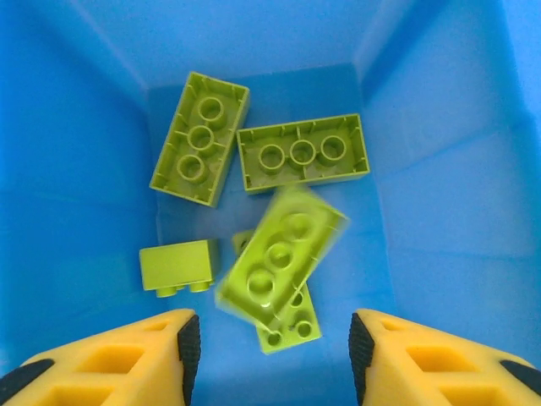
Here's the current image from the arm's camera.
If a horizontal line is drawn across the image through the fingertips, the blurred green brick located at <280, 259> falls above it.
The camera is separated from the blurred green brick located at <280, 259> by 157 millimeters.
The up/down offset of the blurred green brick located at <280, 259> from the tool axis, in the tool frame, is 21 millimeters down.
